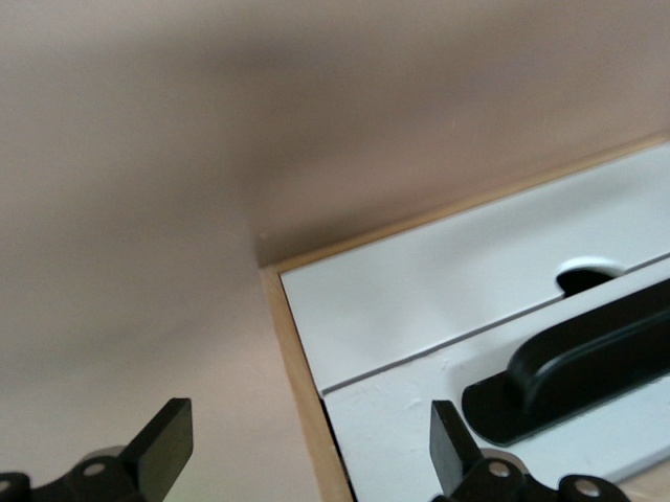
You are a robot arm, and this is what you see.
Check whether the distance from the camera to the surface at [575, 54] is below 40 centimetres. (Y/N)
Y
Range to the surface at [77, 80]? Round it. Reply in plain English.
Looks like 19 centimetres.
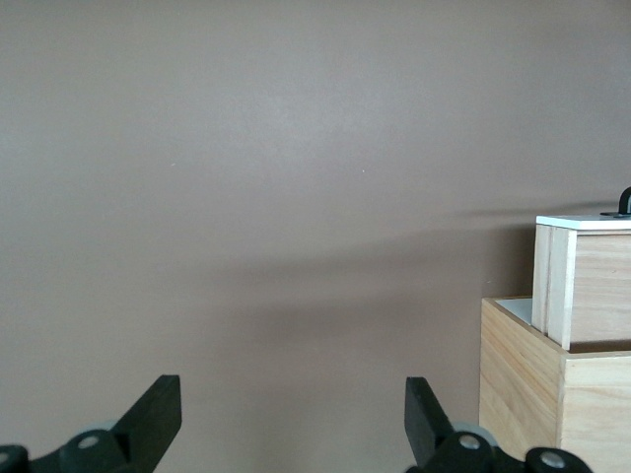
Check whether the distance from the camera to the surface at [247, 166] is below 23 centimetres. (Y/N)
N
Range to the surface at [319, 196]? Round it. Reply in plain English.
Looks like 56 centimetres.
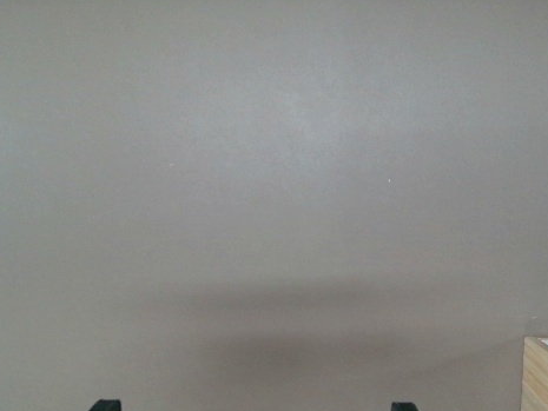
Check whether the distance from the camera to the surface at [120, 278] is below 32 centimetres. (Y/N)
N
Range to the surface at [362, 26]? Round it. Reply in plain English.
Looks like 56 centimetres.
